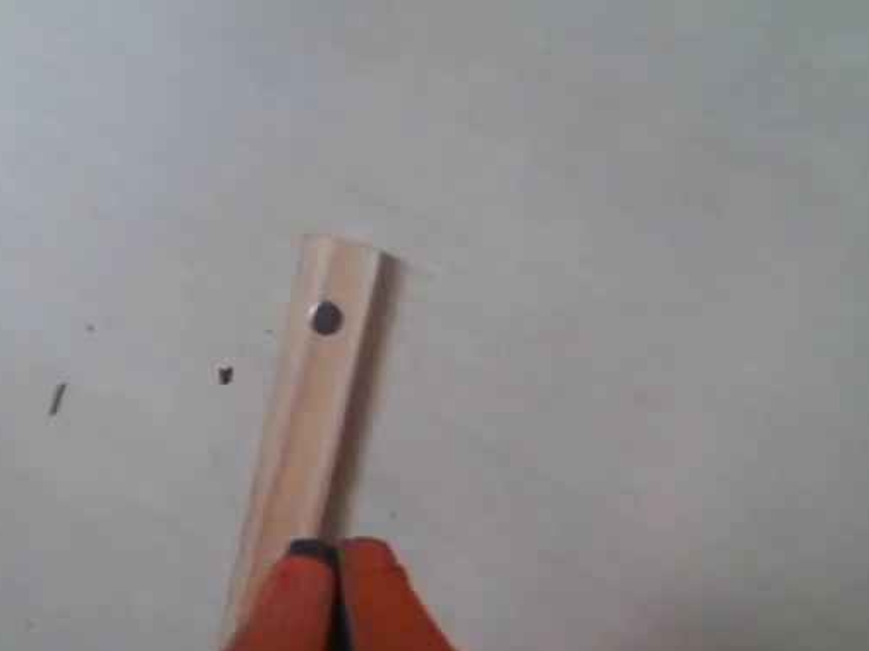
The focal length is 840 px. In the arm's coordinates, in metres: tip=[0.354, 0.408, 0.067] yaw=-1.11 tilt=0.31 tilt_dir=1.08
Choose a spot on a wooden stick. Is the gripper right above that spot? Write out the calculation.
Wooden stick: at (339, 270)
Where the gripper would land: (391, 492)
Offset right in the picture ≈ -0.013 m
Offset up in the picture ≈ 0.048 m
Picture right, in the arm's axes = (cos(yaw), sin(yaw)) = (cos(-1.11), sin(-1.11)) = (0.445, -0.896)
Picture up, in the arm's axes = (-sin(yaw), cos(yaw)) = (0.896, 0.445)
Move = offset right × picture right + offset up × picture up = -0.013 × (0.445, -0.896) + 0.048 × (0.896, 0.445) = (0.037, 0.033) m
Target = tip + move = (0.354, 0.408) + (0.037, 0.033) = (0.391, 0.441) m
Length of the move = √(0.037² + 0.033²) = 0.050 m
Lined up (within 0.02 m)? 0.050 ≥ 0.02, so no
